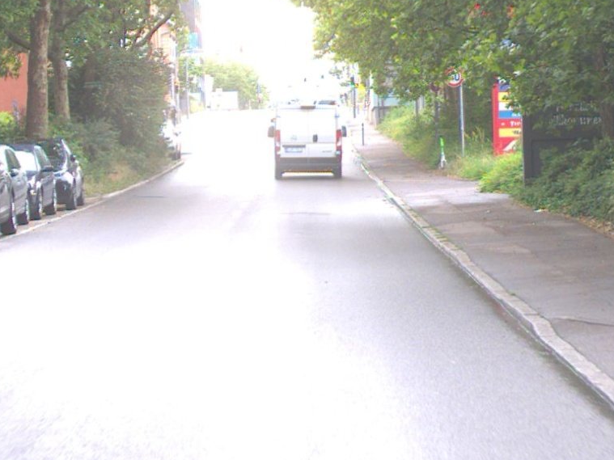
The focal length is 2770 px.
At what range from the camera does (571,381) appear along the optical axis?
17.8 metres

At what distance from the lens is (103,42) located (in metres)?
74.5

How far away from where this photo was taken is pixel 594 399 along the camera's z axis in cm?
1666

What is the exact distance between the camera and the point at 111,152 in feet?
232
